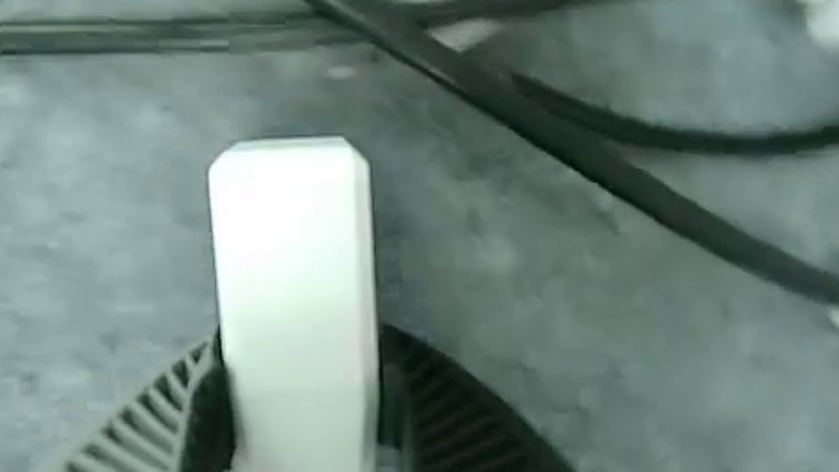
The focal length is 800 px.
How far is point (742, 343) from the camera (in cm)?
14.7
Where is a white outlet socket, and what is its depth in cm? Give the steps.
Position in the image: (288, 247)
Edges: (220, 335), (377, 326)
Apparent size = sqrt((377 - 220)**2 + (335 - 326)**2) = 157 px
Real size ~ 2.2 cm
Depth = focal length * real size / apparent size = 800 * 2.2 / 157 = 11.2 cm
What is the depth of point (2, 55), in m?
0.129
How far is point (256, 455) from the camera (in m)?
0.114
